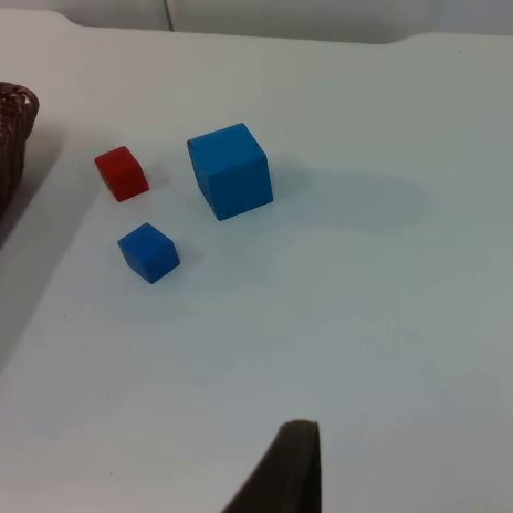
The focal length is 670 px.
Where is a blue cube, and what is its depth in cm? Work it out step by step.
Pixel: (229, 160)
Endpoints: (218, 130), (245, 210)
Size in pixels = sqrt((245 - 218)**2 + (210 - 130)**2) = 84 px
True size ~ 6.6 cm
Depth = focal length * true size / size in pixels = 670 * 6.6 / 84 = 52.6 cm
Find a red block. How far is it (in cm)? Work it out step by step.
Pixel: (121, 170)
Endpoints: (111, 151), (133, 196)
Size in pixels = sqrt((133 - 111)**2 + (196 - 151)**2) = 50 px
True size ~ 4.0 cm
Depth = focal length * true size / size in pixels = 670 * 4.0 / 50 = 53.6 cm
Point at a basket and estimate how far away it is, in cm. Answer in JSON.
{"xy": [17, 104], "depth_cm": 54.3}
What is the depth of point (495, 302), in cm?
49.0
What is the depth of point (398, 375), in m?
0.451
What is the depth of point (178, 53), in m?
0.717
